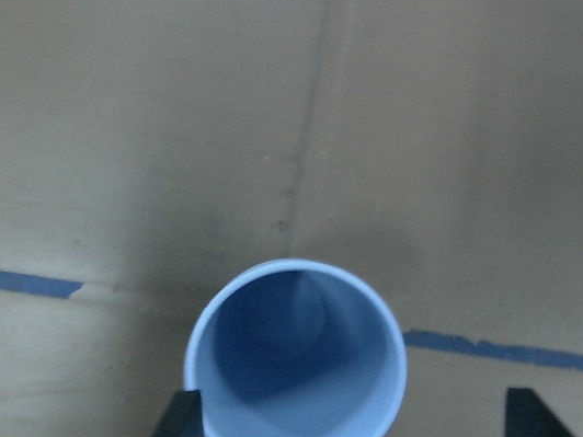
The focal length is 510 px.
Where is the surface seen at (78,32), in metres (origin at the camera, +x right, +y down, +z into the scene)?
(-0.114, -0.100, 0.276)

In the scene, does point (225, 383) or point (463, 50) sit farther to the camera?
point (463, 50)

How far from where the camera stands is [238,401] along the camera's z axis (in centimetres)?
22.1

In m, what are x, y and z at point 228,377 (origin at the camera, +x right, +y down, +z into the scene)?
(-0.028, 0.071, 0.230)

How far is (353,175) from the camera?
286 millimetres

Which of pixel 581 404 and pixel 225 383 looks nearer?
pixel 225 383

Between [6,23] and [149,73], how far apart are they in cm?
7.8

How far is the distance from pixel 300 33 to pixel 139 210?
0.435ft

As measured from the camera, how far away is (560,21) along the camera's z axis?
11.50 inches

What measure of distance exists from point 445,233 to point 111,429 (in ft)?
0.704

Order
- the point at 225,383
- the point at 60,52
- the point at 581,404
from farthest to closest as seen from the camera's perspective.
the point at 581,404 > the point at 60,52 > the point at 225,383

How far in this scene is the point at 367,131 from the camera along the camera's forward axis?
286 mm

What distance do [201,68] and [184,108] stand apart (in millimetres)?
24

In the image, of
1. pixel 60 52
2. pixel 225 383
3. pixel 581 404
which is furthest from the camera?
pixel 581 404

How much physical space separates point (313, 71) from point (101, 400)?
21.4 cm

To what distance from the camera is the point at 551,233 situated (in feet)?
0.965

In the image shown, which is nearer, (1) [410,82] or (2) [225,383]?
(2) [225,383]

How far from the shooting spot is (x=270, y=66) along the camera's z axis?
0.282m

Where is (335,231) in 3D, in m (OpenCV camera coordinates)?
(0.025, 0.007, 0.286)

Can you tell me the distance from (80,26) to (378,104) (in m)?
0.167

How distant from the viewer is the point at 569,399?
11.68 inches

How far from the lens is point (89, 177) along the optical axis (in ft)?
0.912

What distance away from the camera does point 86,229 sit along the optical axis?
278mm
